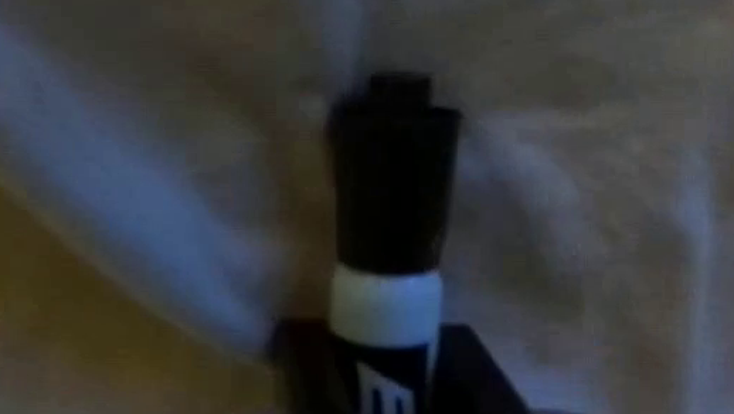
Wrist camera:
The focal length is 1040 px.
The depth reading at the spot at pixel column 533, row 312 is 7.2 inches.
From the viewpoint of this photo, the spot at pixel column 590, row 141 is 6.7 inches away.
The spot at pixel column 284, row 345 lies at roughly 6.3 inches from the camera.
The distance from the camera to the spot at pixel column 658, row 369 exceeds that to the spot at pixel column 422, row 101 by 1.7 inches.
